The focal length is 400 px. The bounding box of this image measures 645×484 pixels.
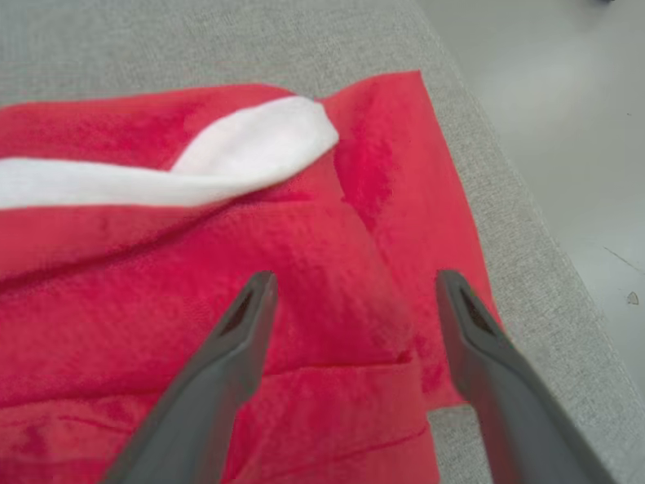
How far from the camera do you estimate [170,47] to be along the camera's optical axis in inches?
7.07

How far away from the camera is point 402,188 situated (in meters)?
0.157

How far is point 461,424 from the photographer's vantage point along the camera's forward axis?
5.93 inches

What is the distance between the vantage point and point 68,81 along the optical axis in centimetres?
17.2

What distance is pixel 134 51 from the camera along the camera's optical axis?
0.178 m

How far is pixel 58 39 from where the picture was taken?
17.5 cm

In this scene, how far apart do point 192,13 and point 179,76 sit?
0.032m

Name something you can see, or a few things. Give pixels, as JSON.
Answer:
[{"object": "garment", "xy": [102, 299]}]

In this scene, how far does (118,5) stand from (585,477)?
9.03 inches

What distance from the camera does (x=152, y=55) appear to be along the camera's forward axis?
0.178 metres

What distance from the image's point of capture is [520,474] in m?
0.059

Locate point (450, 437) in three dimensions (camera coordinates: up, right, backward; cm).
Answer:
(-7.5, 4.9, -15.1)

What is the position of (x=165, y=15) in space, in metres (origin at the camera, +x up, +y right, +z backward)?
(0.102, -0.070, -0.183)
